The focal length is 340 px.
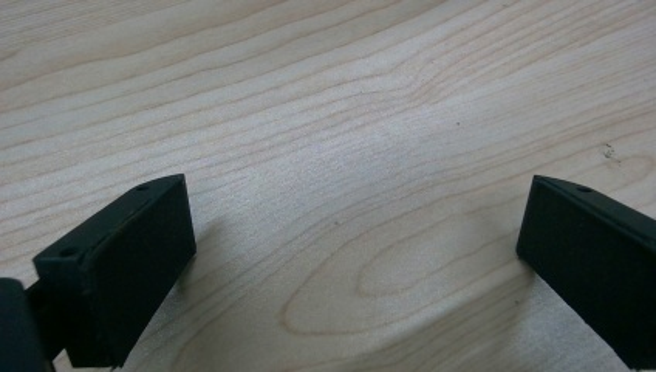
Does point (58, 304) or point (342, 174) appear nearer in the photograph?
point (58, 304)

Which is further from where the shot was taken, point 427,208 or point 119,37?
point 119,37

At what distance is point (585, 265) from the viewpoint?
0.071m

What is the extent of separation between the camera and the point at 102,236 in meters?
0.060

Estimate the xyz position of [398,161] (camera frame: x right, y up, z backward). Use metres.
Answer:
(0.025, 0.009, -0.121)

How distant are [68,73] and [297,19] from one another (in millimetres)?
98

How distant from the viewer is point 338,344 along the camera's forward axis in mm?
96

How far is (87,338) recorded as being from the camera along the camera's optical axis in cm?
5.8

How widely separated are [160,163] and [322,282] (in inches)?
2.80

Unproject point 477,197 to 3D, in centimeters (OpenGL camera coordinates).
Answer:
(5.2, -0.4, -11.6)

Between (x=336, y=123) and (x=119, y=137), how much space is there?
81 mm

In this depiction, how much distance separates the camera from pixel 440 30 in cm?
15.0

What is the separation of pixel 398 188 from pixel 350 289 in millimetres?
38

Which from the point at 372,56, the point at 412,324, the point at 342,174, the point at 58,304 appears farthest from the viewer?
the point at 372,56

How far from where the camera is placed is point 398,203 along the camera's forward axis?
11.4 centimetres

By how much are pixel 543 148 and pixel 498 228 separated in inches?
1.55

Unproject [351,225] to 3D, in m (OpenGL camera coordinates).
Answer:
(0.008, -0.013, -0.111)

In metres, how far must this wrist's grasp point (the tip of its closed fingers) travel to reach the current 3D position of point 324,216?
0.014

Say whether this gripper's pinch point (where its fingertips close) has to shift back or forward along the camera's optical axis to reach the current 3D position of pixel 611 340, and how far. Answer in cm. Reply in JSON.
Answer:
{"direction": "back", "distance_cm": 4.5}

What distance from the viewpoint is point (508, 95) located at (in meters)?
0.135

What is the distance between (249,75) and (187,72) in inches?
1.01

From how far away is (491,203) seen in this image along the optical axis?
0.377ft

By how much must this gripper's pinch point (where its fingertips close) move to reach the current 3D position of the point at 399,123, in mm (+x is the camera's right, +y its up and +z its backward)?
(18, 26, -17)

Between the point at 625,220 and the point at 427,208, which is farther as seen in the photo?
the point at 427,208

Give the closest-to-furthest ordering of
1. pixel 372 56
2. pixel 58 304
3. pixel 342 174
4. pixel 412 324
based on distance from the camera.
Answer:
pixel 58 304, pixel 412 324, pixel 342 174, pixel 372 56

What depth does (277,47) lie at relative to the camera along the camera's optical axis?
144 millimetres

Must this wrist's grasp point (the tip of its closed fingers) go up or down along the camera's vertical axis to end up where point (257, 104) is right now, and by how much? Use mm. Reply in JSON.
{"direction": "up", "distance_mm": 34}
